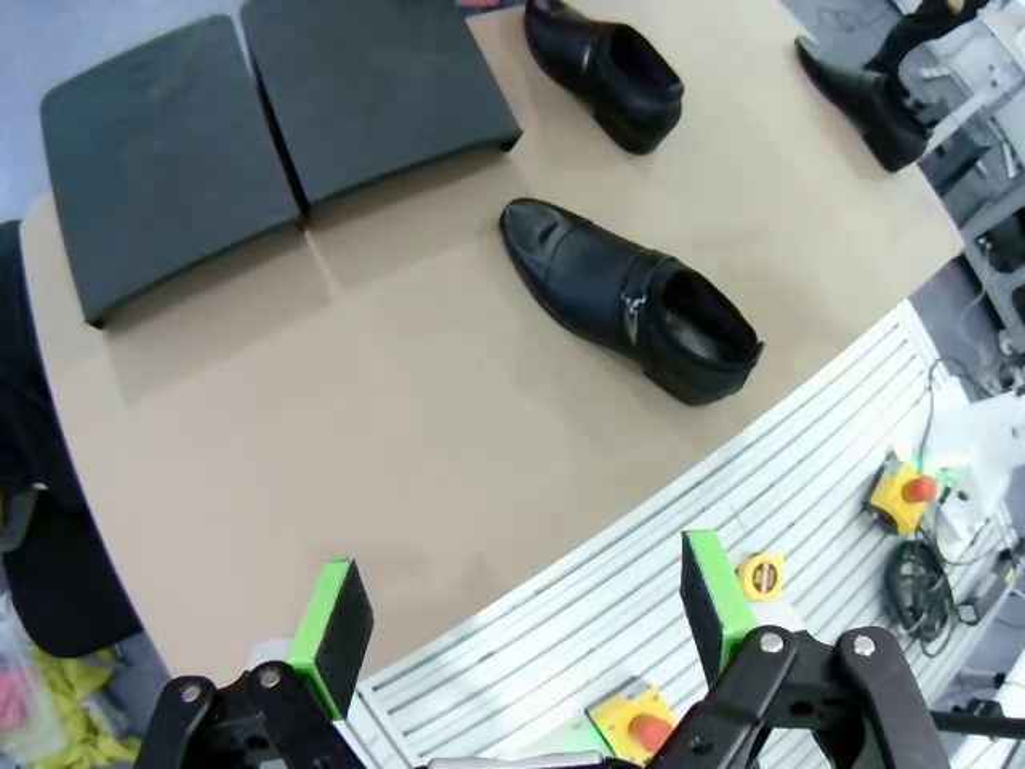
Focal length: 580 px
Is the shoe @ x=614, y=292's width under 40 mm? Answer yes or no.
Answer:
no
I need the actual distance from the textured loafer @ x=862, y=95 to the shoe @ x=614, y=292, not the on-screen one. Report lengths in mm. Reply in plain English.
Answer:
roughly 601 mm
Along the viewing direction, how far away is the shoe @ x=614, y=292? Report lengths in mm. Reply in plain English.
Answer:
Close to 494 mm.
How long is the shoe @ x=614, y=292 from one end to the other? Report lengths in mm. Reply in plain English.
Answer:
Around 270 mm long.
